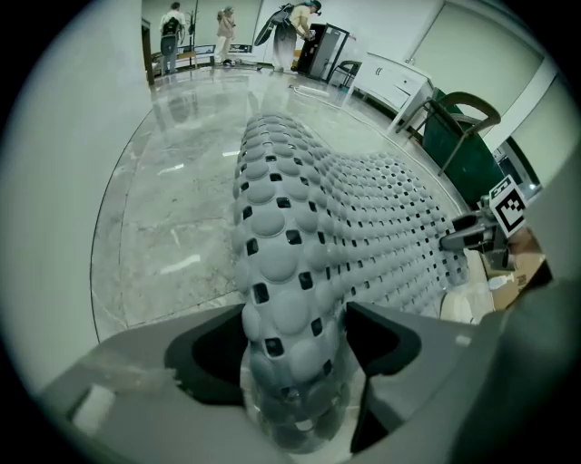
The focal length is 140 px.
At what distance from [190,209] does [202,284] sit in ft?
0.293

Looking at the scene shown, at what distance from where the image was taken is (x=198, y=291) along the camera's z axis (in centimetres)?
10.8

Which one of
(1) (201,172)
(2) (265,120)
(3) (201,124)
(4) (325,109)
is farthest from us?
(4) (325,109)

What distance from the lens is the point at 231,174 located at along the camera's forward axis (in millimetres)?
176

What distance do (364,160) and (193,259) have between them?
0.345m

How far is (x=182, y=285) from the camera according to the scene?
10.5 centimetres

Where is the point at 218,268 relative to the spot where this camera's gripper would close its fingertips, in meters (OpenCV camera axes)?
(-0.082, -0.020, 0.012)

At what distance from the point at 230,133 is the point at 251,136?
0.150m

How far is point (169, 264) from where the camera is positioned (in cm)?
10.9

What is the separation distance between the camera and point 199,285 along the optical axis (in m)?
0.111

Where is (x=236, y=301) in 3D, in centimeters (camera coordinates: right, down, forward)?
(-5.3, 6.2, 11.4)

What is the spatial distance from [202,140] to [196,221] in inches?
7.14

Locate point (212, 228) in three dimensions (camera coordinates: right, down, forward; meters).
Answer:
(-0.088, -0.006, 0.137)

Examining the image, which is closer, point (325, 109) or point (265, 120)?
point (265, 120)

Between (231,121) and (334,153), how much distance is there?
0.248m

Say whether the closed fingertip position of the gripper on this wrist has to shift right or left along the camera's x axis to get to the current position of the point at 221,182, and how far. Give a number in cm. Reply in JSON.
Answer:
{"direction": "left", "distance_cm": 10.6}

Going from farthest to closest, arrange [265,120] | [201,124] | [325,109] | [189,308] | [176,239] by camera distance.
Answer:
[325,109] → [201,124] → [265,120] → [176,239] → [189,308]

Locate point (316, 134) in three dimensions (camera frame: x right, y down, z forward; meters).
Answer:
(0.057, -0.251, 0.296)

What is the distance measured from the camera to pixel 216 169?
0.571ft

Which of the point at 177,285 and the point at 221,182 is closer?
the point at 177,285

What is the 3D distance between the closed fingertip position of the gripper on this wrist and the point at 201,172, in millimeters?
208

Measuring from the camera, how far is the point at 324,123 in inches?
13.94

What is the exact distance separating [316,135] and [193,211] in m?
0.320

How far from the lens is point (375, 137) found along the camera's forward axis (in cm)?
44.8

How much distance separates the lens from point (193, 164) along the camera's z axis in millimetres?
169

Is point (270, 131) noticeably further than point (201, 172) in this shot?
No
